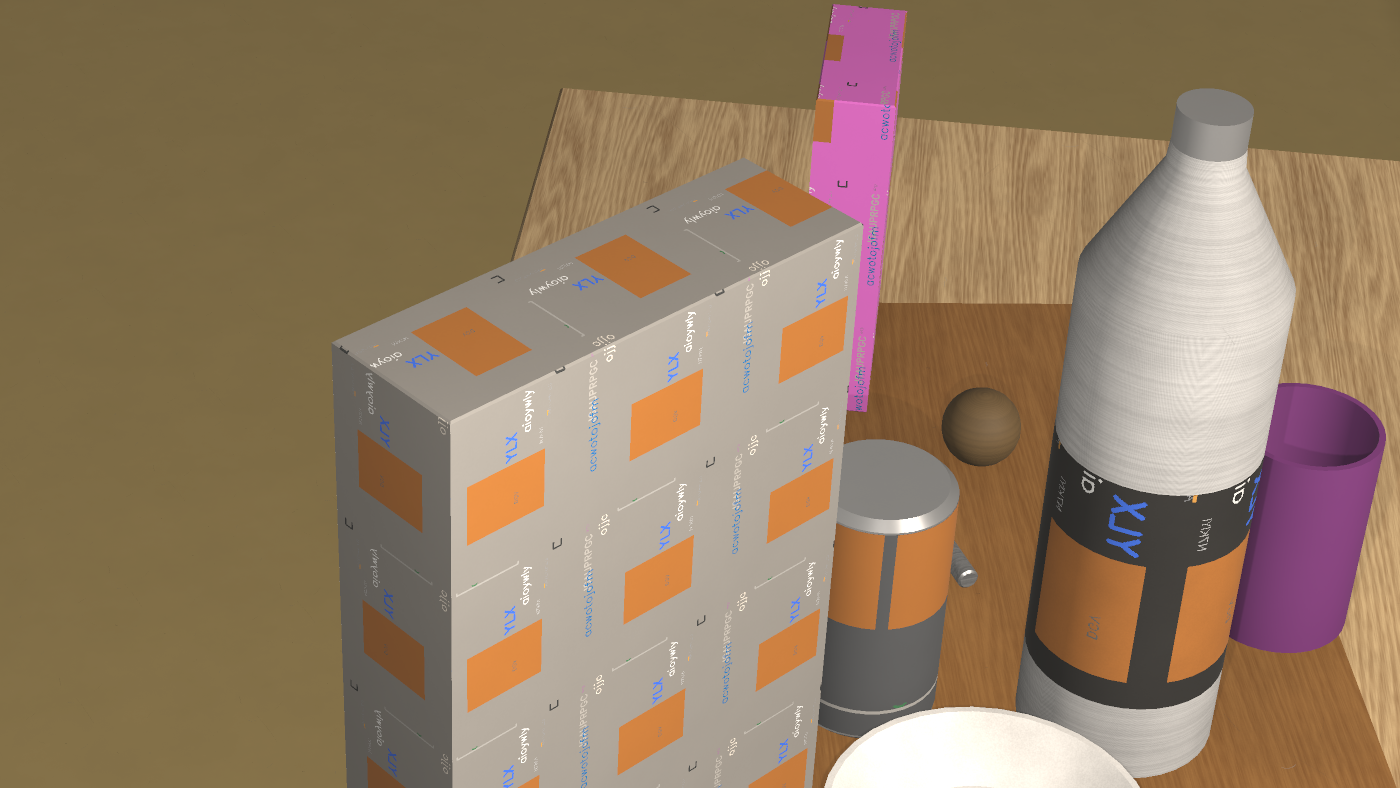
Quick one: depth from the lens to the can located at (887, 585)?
The camera is 1.20 metres from the can located at (887, 585).
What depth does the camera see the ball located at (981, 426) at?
The camera is 1.40 metres from the ball located at (981, 426).
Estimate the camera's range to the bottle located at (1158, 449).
I'd say 1.14 metres.
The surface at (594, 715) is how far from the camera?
1.02 metres.
